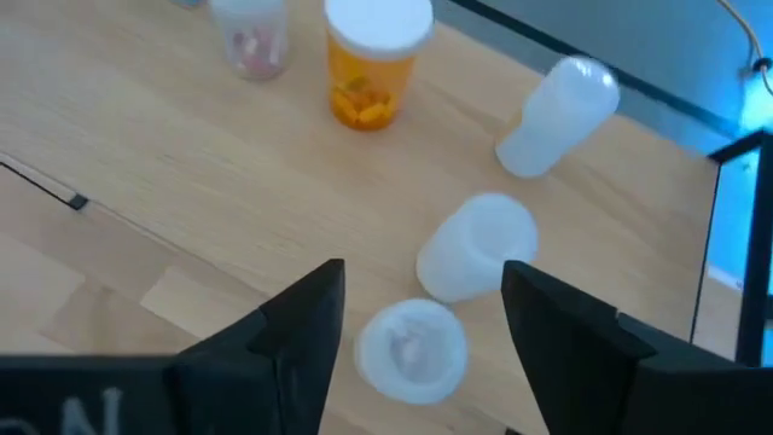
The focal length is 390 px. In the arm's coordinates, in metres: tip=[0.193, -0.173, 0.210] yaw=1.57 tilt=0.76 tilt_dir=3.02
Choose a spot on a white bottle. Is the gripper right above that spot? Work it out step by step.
White bottle: at (411, 352)
Where the gripper would land: (412, 294)
Offset right in the picture ≈ 0.000 m
Offset up in the picture ≈ -0.017 m
Picture right, in the arm's axes = (cos(yaw), sin(yaw)) = (cos(1.57), sin(1.57)) = (0.001, 1.000)
Picture up, in the arm's axes = (-sin(yaw), cos(yaw)) = (-1.000, 0.001)
Move = offset right * picture right + offset up * picture up = 0.000 * (0.001, 1.000) + (-0.017) * (-1.000, 0.001) = (0.017, 0.000) m
New position = tip + move = (0.193, -0.173) + (0.017, 0.000) = (0.210, -0.173) m
Distance to move = sqrt(0.017^2 + 0.000^2) = 0.017 m
Lined up (within 0.02 m)? 0.017 < 0.02, so yes
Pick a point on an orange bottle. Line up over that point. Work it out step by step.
Orange bottle: at (376, 61)
Where the gripper would land: (412, 294)
Offset right in the picture ≈ -0.013 m
Offset up in the picture ≈ 0.097 m
Picture right, in the arm's axes = (cos(yaw), sin(yaw)) = (cos(1.57), sin(1.57)) = (0.001, 1.000)
Picture up, in the arm's axes = (-sin(yaw), cos(yaw)) = (-1.000, 0.001)
Move = offset right * picture right + offset up * picture up = -0.013 * (0.001, 1.000) + 0.097 * (-1.000, 0.001) = (-0.097, -0.013) m
New position = tip + move = (0.193, -0.173) + (-0.097, -0.013) = (0.096, -0.186) m
Distance to move = sqrt((-0.097)^2 + (-0.013)^2) = 0.098 m
Lined up before moving (within 0.02 m)? 0.098 >= 0.02, so no
